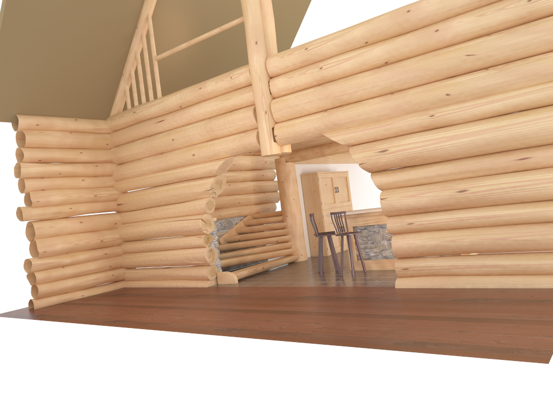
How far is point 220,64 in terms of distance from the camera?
1430 centimetres

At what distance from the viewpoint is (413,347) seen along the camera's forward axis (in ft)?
15.8

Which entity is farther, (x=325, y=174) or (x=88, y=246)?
(x=325, y=174)

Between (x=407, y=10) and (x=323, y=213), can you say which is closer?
(x=407, y=10)

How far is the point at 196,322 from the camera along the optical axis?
23.7 ft

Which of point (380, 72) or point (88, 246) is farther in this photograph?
point (88, 246)

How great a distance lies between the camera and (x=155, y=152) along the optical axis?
11534 millimetres

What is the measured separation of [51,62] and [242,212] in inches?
238

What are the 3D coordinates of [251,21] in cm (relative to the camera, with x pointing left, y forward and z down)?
(49, 928, -361)

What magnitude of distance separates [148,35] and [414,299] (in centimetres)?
920

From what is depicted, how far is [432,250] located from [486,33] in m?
3.32

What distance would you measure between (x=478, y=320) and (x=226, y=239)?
8421 mm

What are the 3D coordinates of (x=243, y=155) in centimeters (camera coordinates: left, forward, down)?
(95, 1395, -150)

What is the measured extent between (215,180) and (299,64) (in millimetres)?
3201

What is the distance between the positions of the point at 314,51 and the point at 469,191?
3.68 meters

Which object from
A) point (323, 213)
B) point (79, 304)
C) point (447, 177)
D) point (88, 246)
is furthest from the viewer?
point (323, 213)

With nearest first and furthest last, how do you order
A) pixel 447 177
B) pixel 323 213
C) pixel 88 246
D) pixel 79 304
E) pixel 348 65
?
pixel 447 177
pixel 348 65
pixel 79 304
pixel 88 246
pixel 323 213

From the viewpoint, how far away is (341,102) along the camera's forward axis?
27.6 feet

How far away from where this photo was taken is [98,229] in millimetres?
12153

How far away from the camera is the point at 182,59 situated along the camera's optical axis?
13180 mm

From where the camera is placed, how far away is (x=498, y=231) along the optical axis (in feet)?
22.8

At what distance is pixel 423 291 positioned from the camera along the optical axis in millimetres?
7353

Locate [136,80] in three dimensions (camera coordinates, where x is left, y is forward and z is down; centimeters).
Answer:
(365, 1253, -331)
